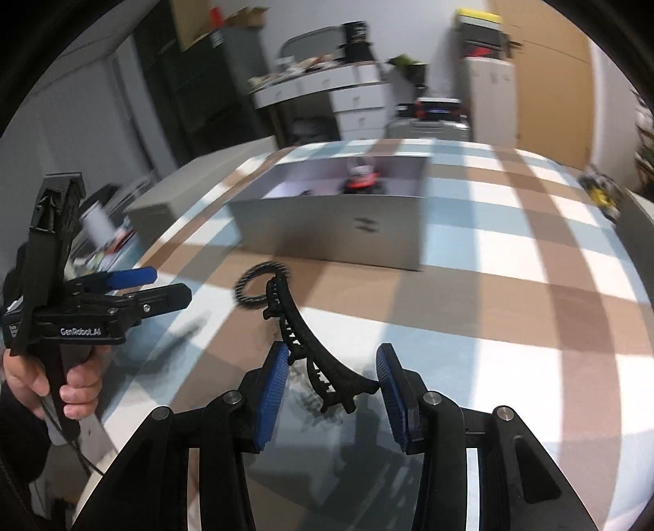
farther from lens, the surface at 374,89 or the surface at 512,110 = The surface at 374,89
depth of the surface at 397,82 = 1383 mm
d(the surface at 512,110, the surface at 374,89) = 861 mm
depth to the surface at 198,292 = 237 mm
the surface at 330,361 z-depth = 116 mm
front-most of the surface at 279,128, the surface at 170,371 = The surface at 170,371
